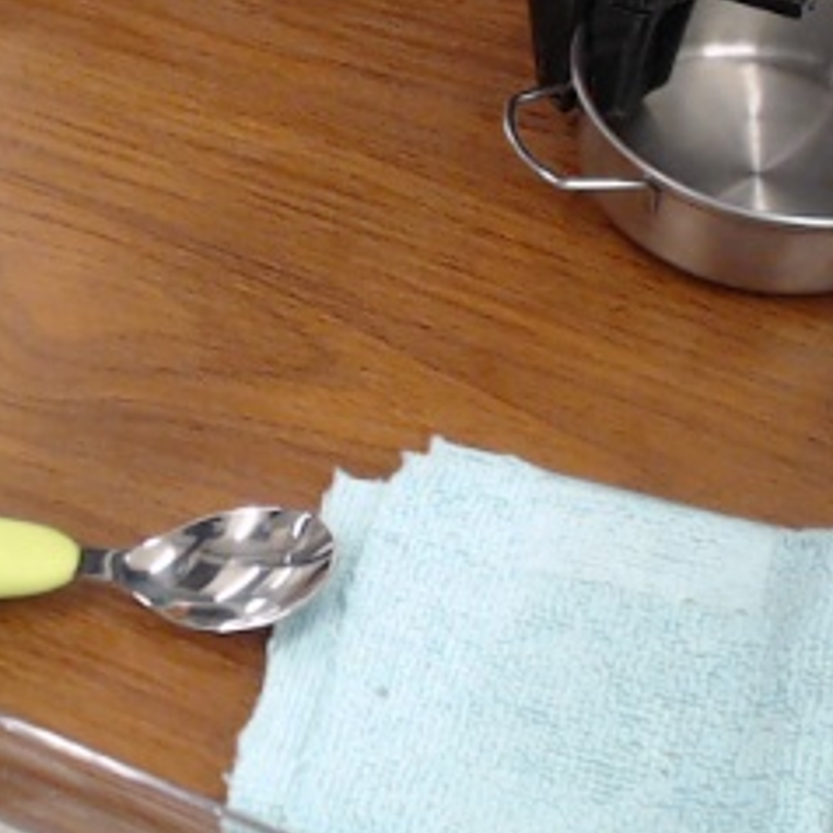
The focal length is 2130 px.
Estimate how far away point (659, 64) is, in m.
0.53
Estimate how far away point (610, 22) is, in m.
0.50
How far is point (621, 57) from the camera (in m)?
0.50
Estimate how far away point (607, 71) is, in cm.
50.9
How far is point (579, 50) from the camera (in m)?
0.52
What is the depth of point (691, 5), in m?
0.51
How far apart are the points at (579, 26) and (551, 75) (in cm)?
1.4
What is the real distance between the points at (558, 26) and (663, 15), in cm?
2.8
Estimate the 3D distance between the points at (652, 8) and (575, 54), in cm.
3.4
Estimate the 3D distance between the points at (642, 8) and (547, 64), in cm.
3.3
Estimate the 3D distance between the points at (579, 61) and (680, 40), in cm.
2.5
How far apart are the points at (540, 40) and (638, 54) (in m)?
0.03
